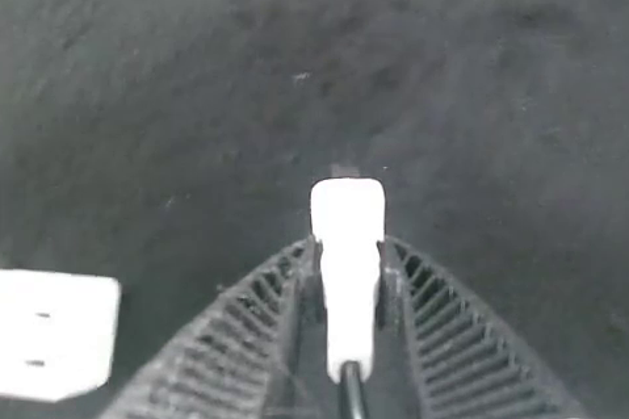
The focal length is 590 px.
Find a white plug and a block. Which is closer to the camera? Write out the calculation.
White plug: pixel (347, 227), depth ≈ 12.5 cm
Block: pixel (37, 332), depth ≈ 16.9 cm
Depths: 12.5 < 16.9
Closer to the camera: white plug
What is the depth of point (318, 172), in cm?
17.4
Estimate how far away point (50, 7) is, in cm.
18.5
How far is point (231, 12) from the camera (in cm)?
18.2
